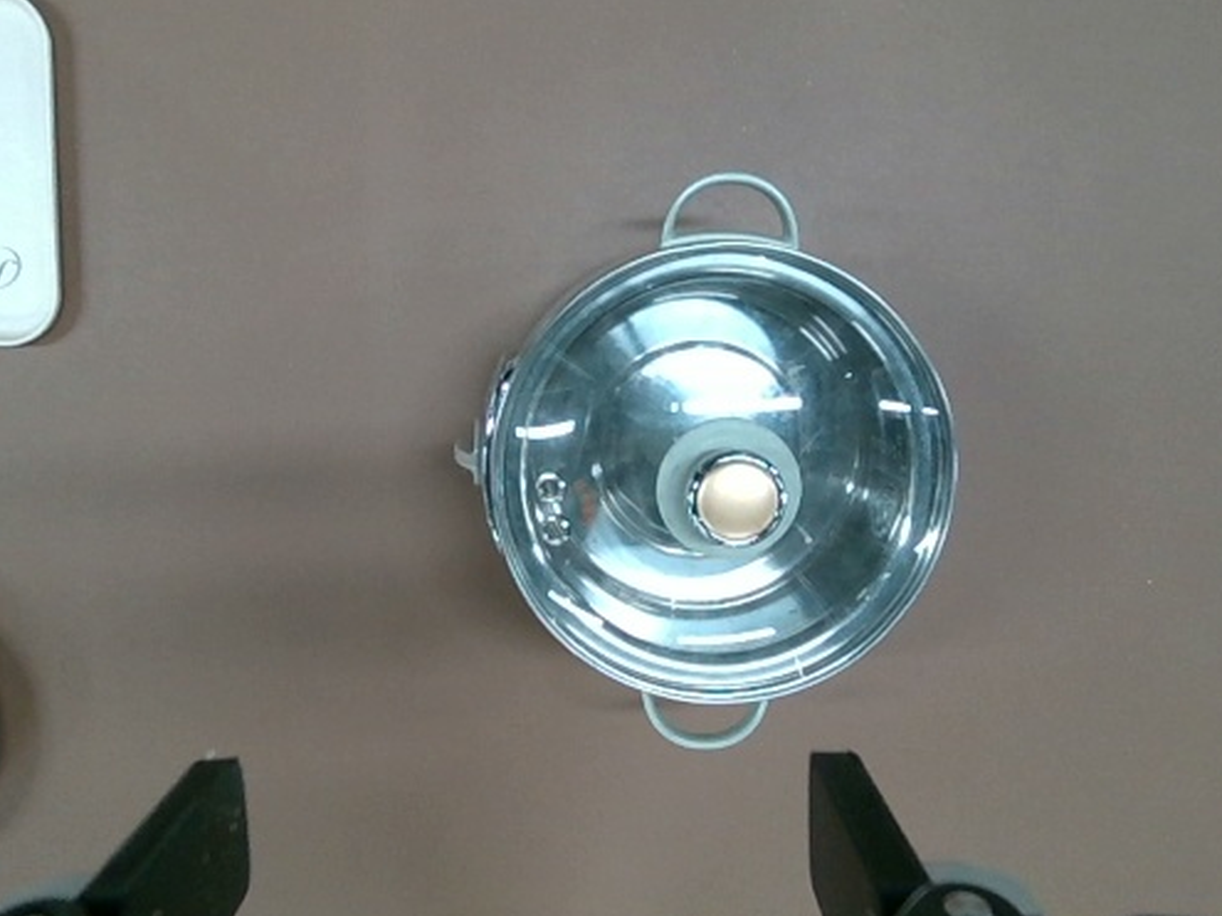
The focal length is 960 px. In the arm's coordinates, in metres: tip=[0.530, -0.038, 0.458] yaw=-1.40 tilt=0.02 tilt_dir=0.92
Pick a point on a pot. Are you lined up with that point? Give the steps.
Pot: pixel (714, 462)
Spot straight below the gripper: (576, 454)
Error right in the picture ≈ 0.067 m
Error up in the picture ≈ 0.012 m
Picture right, in the arm's axes = (cos(yaw), sin(yaw)) = (cos(-1.40), sin(-1.40)) = (0.170, -0.985)
Picture up, in the arm's axes = (-sin(yaw), cos(yaw)) = (0.985, 0.170)
Move = error right × picture right + error up × picture up = 0.067 × (0.170, -0.985) + 0.012 × (0.985, 0.170) = (0.023, -0.064) m
Goal = tip + move = (0.530, -0.038) + (0.023, -0.064) = (0.553, -0.102) m
Distance to move = √(0.023² + (-0.064)²) = 0.068 m
Lined up (within 0.02 m)? 0.068 ≥ 0.02, so no
